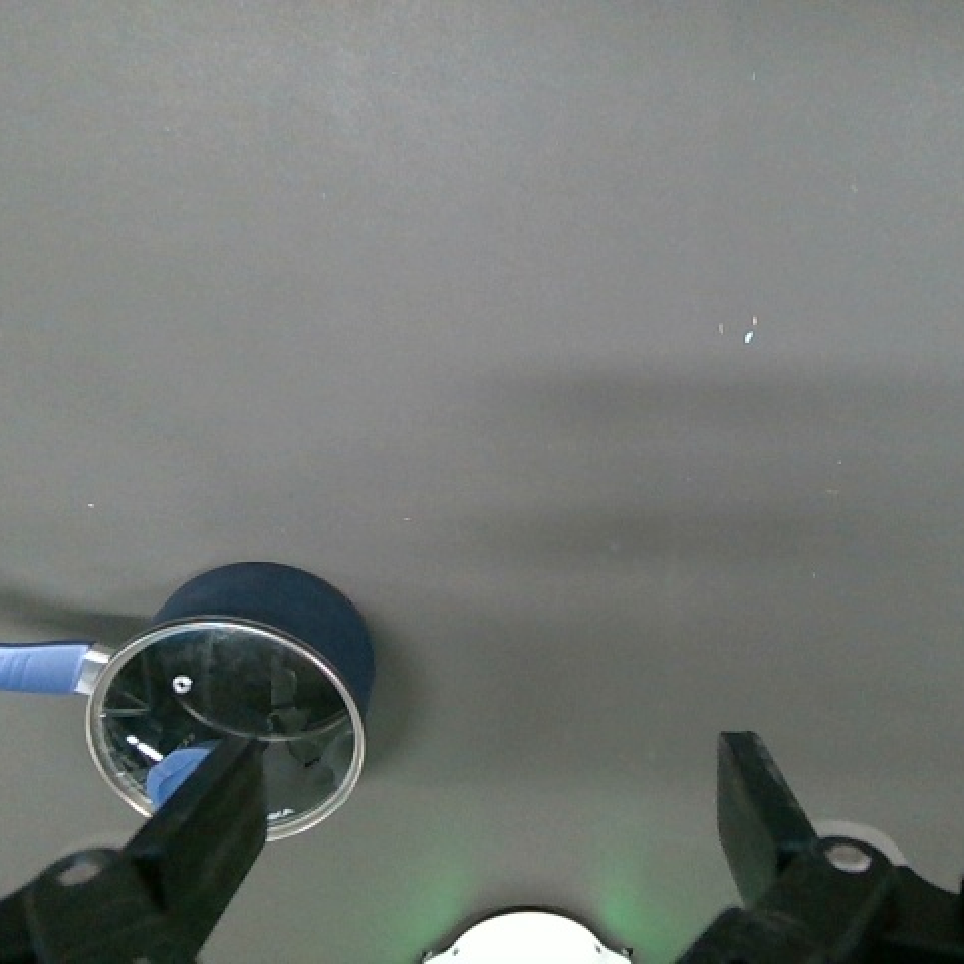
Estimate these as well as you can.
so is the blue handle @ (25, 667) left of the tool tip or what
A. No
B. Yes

B.

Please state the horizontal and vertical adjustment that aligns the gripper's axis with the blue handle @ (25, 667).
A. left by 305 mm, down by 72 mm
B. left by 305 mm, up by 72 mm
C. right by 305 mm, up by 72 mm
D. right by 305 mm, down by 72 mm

A.

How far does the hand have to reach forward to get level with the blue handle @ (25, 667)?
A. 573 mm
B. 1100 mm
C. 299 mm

C.

